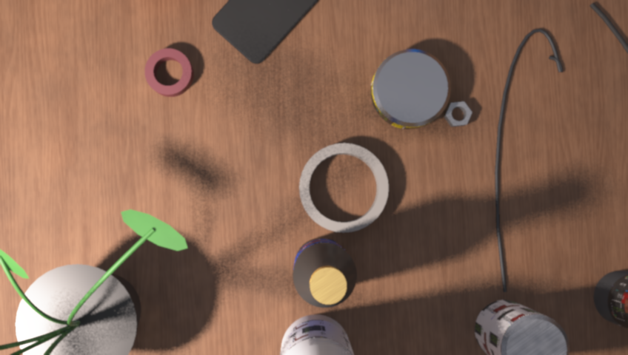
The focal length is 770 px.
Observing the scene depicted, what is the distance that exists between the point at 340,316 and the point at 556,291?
0.243 metres

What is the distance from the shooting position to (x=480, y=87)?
87.0cm

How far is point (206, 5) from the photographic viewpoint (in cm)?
86.9

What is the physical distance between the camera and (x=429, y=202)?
0.865 m

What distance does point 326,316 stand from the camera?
854mm

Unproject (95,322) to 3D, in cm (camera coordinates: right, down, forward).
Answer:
(-21.2, 14.1, 75.0)

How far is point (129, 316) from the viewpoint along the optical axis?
2.463 feet

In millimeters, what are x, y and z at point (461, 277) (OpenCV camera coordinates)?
(164, 112, 862)

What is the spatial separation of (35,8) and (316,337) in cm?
48.6

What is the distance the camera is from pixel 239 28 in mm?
860

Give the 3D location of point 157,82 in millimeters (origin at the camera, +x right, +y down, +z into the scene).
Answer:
(-171, -104, 846)

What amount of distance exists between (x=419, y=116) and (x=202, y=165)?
245 millimetres

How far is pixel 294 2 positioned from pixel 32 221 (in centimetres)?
38.0

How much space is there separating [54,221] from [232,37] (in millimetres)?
284

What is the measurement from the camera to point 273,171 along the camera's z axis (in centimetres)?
86.3

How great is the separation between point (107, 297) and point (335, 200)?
0.877ft

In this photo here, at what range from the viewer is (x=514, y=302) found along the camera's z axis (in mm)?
846

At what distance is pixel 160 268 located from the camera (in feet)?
2.813
